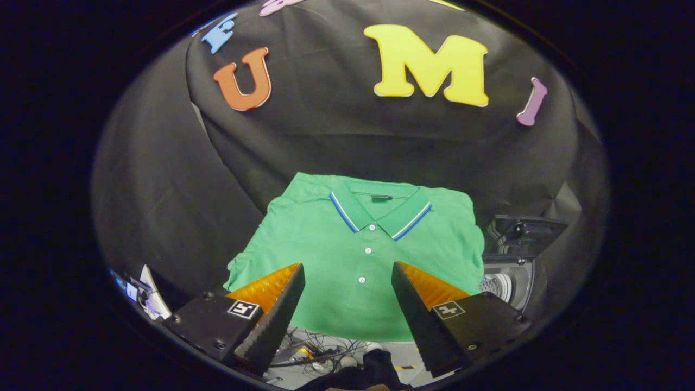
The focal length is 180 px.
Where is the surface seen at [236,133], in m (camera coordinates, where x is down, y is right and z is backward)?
(-0.355, -0.552, -0.637)

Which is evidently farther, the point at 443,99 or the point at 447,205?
the point at 443,99

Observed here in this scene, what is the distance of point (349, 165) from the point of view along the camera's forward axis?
73.8cm

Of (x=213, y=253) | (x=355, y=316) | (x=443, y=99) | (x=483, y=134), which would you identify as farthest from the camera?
(x=213, y=253)

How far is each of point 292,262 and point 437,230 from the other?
0.228 m

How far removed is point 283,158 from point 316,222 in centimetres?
60.0

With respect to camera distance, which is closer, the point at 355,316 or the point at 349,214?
the point at 355,316

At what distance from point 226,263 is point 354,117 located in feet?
4.027

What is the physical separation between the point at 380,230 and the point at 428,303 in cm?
18.2

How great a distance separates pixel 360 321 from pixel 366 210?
0.628ft

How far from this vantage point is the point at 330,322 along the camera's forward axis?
0.527 ft

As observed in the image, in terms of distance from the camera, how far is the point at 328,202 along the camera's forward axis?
0.306 meters

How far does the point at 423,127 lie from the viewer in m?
0.522

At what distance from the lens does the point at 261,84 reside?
432 millimetres

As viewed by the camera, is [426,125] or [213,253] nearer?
[426,125]

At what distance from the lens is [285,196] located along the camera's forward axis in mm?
329

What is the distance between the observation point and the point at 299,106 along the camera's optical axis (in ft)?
1.714

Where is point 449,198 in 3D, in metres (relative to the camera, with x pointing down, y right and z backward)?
(0.000, 0.182, -0.294)

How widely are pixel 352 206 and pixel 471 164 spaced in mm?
617

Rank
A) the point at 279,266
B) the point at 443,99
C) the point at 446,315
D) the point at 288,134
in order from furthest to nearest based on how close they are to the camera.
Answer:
the point at 288,134 → the point at 443,99 → the point at 279,266 → the point at 446,315

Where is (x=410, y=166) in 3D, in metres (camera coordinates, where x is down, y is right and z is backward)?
(-0.149, 0.238, -0.684)

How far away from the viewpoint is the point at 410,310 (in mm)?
87

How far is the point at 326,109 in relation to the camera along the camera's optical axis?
52.6cm
